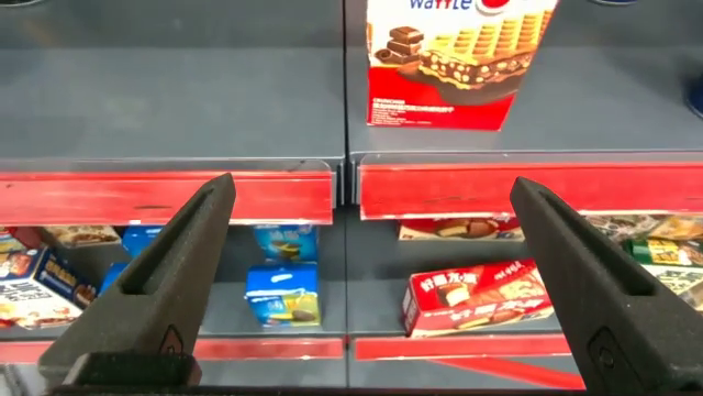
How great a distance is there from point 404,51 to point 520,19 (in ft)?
0.206

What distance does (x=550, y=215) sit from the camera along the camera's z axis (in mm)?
103

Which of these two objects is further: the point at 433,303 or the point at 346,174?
the point at 433,303

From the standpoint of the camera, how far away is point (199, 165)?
0.251m

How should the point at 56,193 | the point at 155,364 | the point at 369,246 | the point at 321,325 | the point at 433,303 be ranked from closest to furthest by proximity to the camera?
the point at 155,364 → the point at 56,193 → the point at 433,303 → the point at 321,325 → the point at 369,246

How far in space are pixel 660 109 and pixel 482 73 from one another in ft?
0.530

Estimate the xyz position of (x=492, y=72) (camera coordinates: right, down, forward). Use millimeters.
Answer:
(86, -76, 218)

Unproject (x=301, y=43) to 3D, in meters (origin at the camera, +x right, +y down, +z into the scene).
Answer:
(-0.045, -0.141, 0.327)

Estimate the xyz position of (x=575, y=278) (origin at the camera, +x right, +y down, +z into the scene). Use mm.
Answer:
(57, 21, 90)

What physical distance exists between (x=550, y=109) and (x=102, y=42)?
0.398 m

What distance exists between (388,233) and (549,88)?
0.424m

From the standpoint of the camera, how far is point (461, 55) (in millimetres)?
211

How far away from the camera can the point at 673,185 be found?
248 millimetres

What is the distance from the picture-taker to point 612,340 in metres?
0.077

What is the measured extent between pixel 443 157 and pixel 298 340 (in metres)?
0.433

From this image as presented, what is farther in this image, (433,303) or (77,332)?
(433,303)

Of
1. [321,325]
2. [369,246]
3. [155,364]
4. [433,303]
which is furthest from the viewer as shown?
[369,246]

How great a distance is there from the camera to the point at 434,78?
0.224 meters

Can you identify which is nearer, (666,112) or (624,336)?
(624,336)

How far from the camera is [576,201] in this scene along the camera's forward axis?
25.3 centimetres

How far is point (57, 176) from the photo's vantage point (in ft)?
0.811

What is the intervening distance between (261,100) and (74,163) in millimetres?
139

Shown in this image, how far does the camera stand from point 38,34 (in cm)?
34.2
